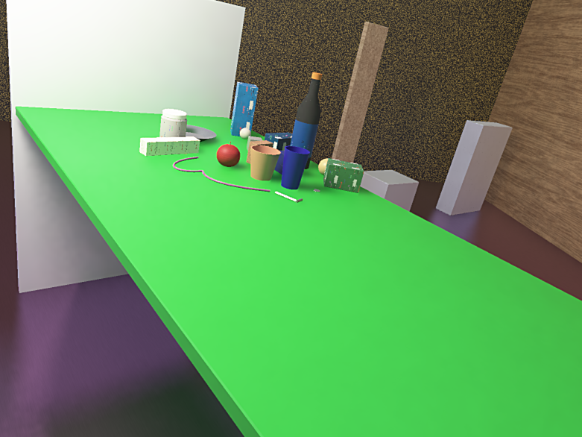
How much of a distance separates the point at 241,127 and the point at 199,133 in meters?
0.171

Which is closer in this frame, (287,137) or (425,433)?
(425,433)

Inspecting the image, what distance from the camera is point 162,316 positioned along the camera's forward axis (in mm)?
661

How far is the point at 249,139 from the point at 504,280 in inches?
36.23

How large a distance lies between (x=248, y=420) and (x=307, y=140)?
1.043 metres

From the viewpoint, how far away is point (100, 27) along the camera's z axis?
1518 millimetres

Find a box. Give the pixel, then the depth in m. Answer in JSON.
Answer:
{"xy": [244, 107], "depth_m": 1.654}

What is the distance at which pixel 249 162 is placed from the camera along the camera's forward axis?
1.395m

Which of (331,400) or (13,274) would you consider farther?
(13,274)

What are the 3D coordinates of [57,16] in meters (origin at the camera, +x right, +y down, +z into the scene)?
(-0.755, -0.656, 1.430)

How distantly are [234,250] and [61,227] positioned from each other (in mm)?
1180

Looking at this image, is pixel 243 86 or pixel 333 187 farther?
pixel 243 86

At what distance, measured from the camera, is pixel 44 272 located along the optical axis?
69.42 inches

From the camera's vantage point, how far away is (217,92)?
74.69 inches

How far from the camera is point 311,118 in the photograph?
1.392 m

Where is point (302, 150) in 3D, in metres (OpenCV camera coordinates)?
(0.032, -0.194, 1.258)

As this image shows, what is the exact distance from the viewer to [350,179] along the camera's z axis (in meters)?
1.325

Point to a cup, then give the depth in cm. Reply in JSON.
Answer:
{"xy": [293, 166], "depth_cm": 121.5}

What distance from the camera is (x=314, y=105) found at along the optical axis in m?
1.386
